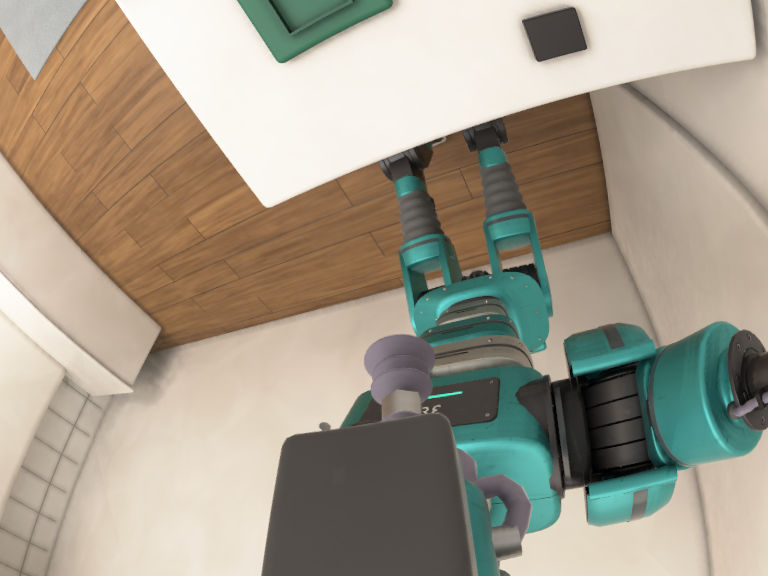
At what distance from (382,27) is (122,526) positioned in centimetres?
241.2

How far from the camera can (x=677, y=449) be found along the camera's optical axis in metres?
0.201

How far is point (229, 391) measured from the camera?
1.855 m

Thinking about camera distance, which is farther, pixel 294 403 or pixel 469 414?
pixel 294 403

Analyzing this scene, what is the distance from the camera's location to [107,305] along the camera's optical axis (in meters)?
1.966

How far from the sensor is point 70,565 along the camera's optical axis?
1.401 metres

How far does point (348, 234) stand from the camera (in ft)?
5.255

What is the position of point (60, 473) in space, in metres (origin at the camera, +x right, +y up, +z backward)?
(-2.337, -1.340, -1.866)

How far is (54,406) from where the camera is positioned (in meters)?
2.002

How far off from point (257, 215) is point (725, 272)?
160.1cm

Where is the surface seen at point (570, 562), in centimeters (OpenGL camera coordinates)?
(47.7, -70.2, -73.2)

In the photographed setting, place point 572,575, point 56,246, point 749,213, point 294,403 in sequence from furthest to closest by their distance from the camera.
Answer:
point 56,246 > point 294,403 > point 572,575 > point 749,213

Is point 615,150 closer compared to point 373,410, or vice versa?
point 373,410

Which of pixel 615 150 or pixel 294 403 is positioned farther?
pixel 294 403

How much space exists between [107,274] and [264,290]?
1.145m

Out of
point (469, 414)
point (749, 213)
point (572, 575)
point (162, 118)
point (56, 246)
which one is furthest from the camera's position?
point (56, 246)

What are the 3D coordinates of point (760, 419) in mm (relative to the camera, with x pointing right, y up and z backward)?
(248, -87, -157)

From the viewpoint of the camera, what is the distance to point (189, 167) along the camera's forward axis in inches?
56.07

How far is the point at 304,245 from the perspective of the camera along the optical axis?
5.490 feet

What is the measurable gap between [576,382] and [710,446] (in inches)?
5.83

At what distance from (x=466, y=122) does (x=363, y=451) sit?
15.38 inches

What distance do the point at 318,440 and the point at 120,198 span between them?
2040mm

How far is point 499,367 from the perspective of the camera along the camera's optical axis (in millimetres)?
368
